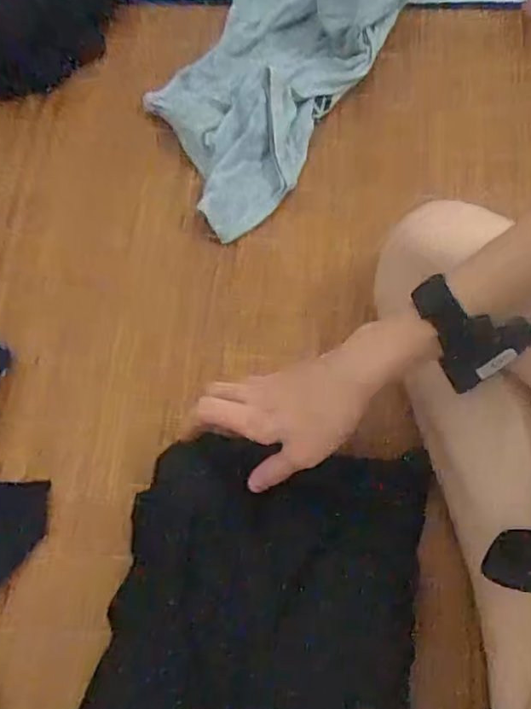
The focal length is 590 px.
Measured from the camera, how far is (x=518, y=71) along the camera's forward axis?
2.190 feet

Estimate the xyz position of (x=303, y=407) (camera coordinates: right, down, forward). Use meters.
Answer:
(0.033, 0.039, 0.406)

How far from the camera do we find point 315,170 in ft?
2.074

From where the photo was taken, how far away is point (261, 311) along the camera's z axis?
23.20 inches

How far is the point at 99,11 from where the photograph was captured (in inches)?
28.37

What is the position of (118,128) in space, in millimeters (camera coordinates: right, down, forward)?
(-138, -230, 686)

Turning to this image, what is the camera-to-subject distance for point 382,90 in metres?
0.652

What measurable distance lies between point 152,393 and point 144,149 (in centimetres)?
26.4

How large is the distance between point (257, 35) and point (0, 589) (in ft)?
1.952

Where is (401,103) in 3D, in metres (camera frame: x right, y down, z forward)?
(0.161, -0.271, 0.658)

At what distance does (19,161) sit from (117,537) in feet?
1.292

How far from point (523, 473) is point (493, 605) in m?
0.104

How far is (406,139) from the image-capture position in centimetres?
65.0

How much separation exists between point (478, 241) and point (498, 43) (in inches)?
15.28

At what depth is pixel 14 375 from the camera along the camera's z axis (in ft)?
1.917

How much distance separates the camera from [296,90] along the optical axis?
63.4cm

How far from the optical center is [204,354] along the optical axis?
58.0 cm
